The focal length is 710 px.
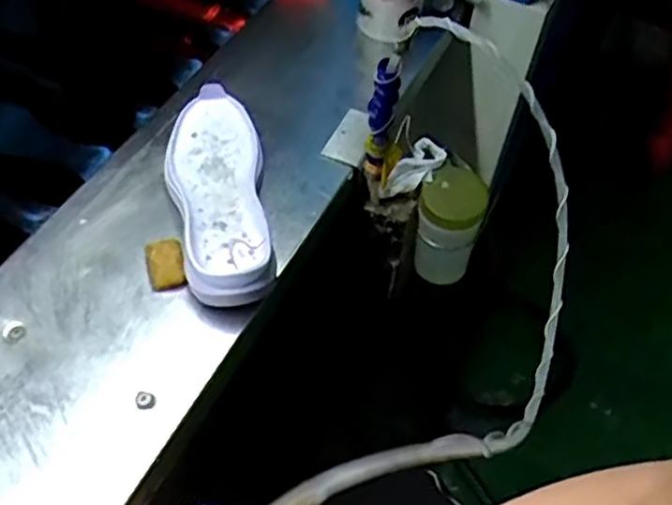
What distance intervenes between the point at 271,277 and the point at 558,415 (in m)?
1.09

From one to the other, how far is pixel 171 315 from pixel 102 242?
0.11m

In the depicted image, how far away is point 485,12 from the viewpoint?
3.239 ft

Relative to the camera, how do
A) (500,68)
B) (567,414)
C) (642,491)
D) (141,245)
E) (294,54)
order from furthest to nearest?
(567,414), (500,68), (294,54), (141,245), (642,491)

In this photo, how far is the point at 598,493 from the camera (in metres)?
0.36

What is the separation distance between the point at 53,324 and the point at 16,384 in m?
0.06

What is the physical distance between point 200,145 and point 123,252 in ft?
0.47

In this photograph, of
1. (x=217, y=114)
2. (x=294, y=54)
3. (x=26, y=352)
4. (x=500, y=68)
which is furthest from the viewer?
(x=500, y=68)

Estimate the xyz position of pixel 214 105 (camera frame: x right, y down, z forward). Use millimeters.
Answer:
(-133, -160, 768)

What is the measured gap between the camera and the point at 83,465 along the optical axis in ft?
1.81

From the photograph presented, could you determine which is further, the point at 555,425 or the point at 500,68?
the point at 555,425

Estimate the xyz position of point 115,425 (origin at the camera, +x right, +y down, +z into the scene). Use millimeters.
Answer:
(-179, 141, 574)

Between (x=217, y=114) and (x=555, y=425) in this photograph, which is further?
(x=555, y=425)

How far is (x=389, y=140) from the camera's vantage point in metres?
0.72

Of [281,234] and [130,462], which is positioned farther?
[281,234]

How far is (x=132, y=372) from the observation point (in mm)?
604

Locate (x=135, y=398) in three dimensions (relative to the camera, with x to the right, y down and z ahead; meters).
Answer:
(-0.168, 0.122, 0.591)

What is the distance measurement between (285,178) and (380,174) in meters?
0.10

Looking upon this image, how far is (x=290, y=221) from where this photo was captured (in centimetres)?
72.2

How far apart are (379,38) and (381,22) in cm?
1.8

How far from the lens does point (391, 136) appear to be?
0.73m

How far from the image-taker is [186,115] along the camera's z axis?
760 mm

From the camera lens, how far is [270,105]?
31.48 inches
